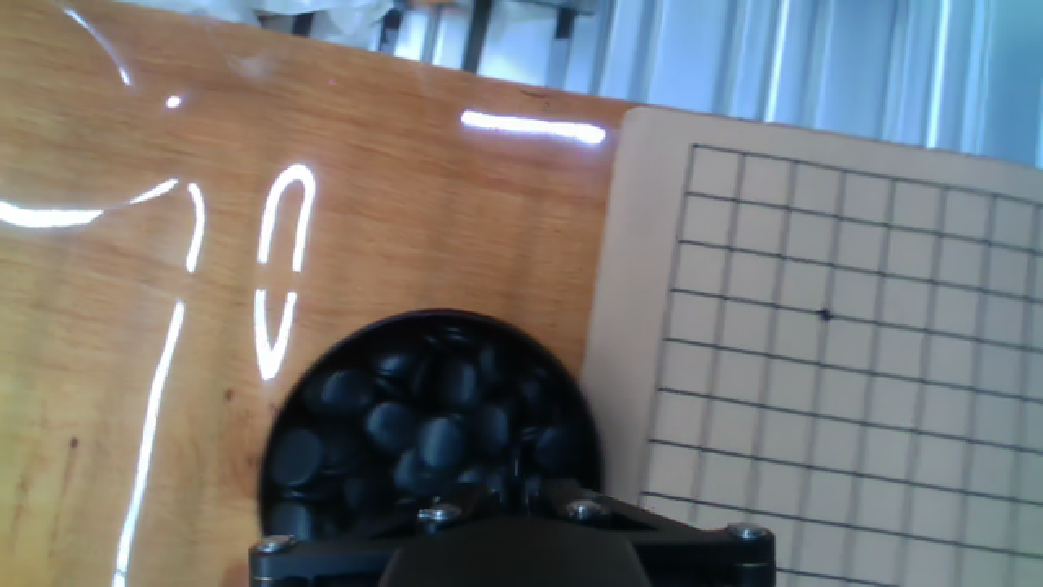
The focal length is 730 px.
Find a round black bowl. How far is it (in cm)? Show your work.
Location: (435, 405)
Edge pixels: (267, 443), (577, 388)
Apparent size = √((577 − 267)² + (443 − 388)²) = 315 px
Physical size ≈ 11.7 cm
Depth = focal length × physical size / apparent size = 730 × 11.7 / 315 = 27.1 cm
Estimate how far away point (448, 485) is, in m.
0.285
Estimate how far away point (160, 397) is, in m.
0.314
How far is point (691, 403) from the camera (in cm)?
32.7
